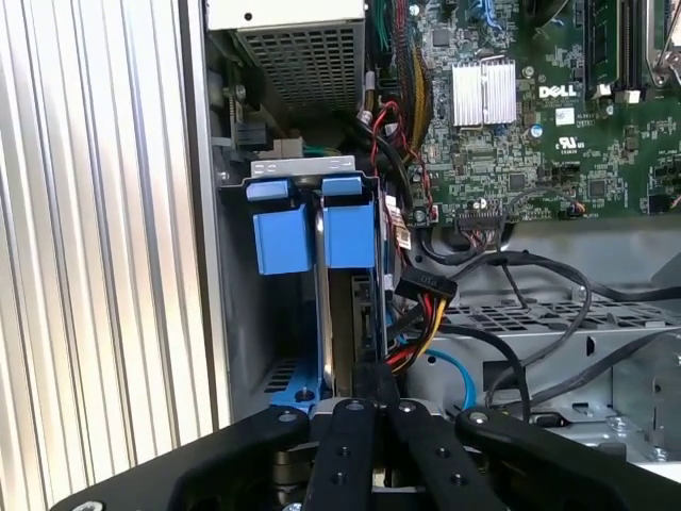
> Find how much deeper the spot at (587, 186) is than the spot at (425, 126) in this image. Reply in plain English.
The gap is 5.6 cm.
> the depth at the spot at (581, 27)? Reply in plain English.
I'd say 29.6 cm.
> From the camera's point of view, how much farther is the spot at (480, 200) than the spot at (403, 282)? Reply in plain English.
13.2 cm behind.
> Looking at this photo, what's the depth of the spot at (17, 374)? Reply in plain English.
The spot at (17, 374) sits about 35.7 cm away.
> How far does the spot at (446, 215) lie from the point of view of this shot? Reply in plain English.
Depth: 31.0 cm.
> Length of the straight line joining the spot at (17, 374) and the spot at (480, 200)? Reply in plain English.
Somewhere around 40.9 cm.
